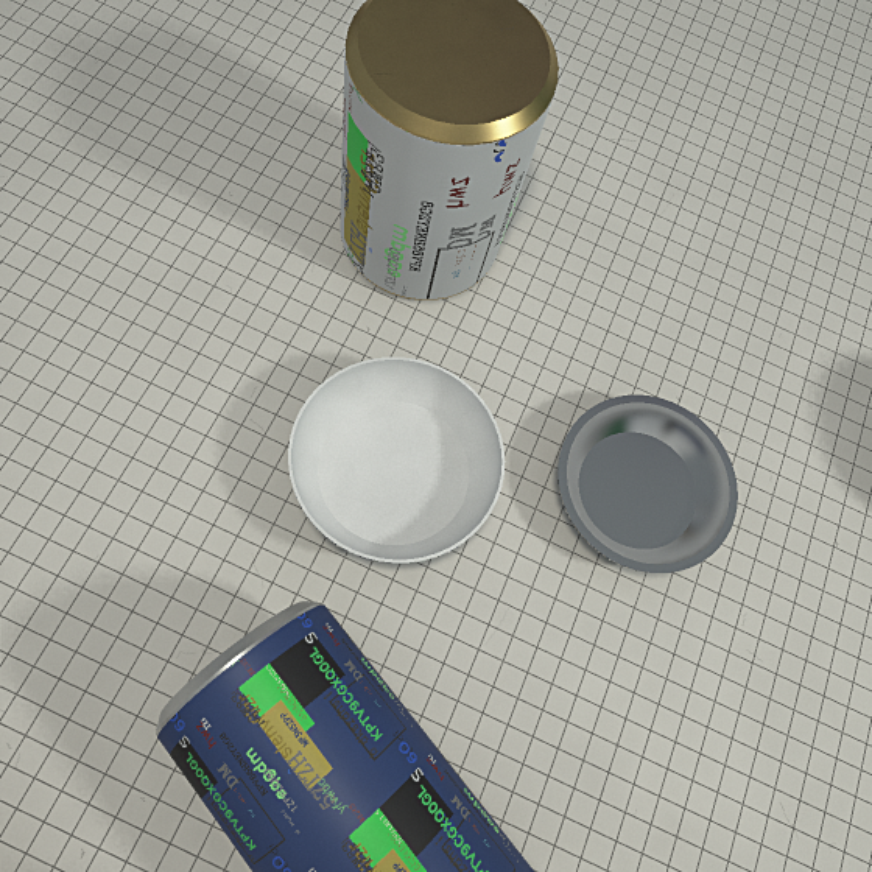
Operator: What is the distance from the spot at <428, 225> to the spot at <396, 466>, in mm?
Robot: about 96 mm
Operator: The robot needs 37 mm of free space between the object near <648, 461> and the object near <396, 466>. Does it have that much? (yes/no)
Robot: no
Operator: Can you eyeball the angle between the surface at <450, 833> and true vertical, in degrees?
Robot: about 55 degrees
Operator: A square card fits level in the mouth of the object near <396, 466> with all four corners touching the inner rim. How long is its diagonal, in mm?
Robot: about 81 mm
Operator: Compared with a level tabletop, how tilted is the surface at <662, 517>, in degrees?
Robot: about 0 degrees
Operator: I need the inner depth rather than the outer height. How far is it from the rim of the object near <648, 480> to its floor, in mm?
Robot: about 12 mm
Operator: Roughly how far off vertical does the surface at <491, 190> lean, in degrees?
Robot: about 0 degrees
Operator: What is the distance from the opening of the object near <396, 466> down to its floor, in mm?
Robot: about 20 mm
